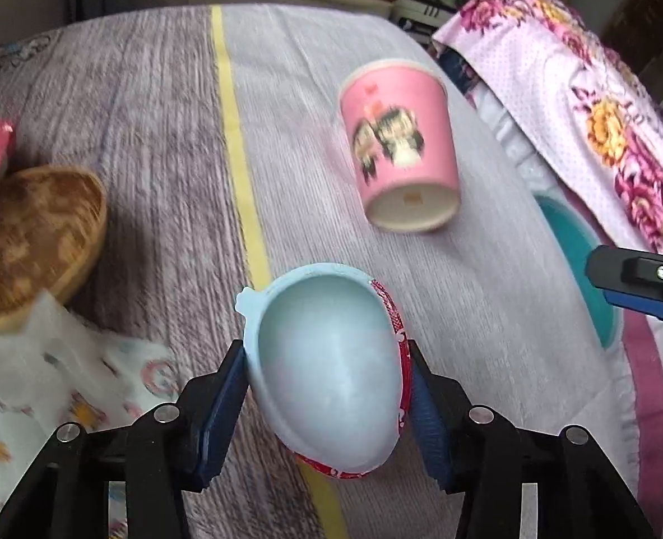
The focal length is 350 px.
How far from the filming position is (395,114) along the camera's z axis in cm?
16.8

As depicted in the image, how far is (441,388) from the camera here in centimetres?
9.0

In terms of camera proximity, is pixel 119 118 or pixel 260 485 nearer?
pixel 260 485

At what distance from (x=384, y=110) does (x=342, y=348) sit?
0.418ft

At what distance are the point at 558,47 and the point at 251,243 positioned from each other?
699 millimetres

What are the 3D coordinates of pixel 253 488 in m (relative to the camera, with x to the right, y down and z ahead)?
(-0.033, 0.094, 0.124)

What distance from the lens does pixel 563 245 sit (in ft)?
1.44

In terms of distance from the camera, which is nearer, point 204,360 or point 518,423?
point 204,360

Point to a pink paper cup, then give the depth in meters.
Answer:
(402,146), 0.162 meters

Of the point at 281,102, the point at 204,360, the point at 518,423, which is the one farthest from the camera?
the point at 281,102

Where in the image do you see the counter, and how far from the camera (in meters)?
[152,135], 0.187 meters

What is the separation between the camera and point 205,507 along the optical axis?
0.374ft

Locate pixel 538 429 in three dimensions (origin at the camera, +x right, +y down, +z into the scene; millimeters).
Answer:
(133, 102, 175)

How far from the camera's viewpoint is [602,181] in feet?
1.33

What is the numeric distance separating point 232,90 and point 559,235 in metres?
0.47

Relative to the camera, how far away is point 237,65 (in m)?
0.24

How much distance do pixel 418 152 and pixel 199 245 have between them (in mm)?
120

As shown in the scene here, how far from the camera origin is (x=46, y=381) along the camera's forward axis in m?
0.09

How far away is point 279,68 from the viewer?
0.822 feet
